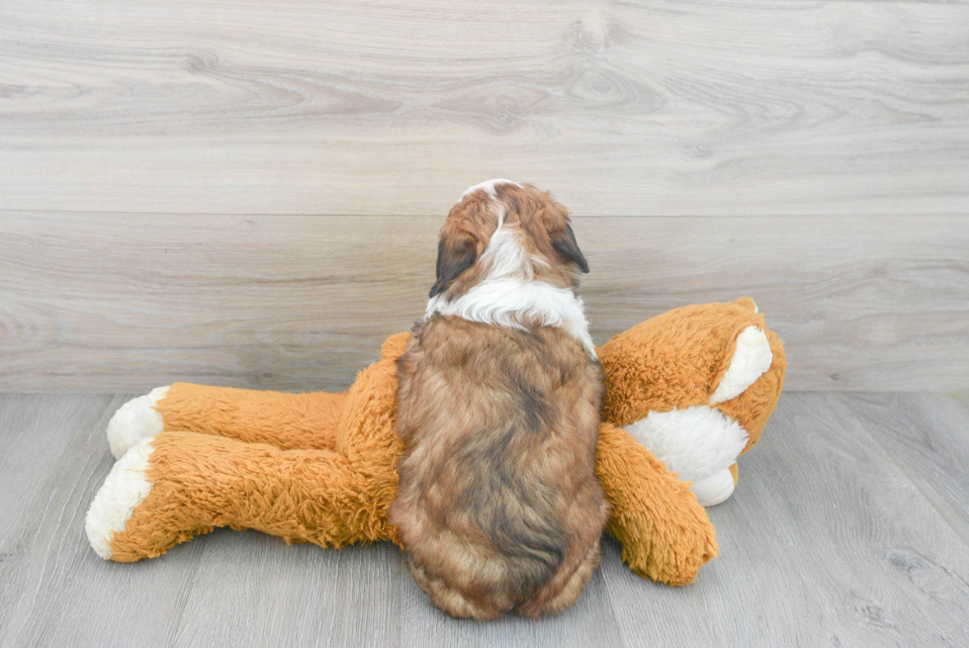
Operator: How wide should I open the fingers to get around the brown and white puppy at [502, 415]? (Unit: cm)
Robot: 14.2 cm
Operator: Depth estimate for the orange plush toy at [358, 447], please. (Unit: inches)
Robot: 28.8 in
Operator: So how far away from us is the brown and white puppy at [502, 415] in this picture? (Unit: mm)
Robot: 670 mm
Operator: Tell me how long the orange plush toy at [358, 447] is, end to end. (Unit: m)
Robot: 0.525 m
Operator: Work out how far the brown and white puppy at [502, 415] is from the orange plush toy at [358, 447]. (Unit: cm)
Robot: 13.0 cm
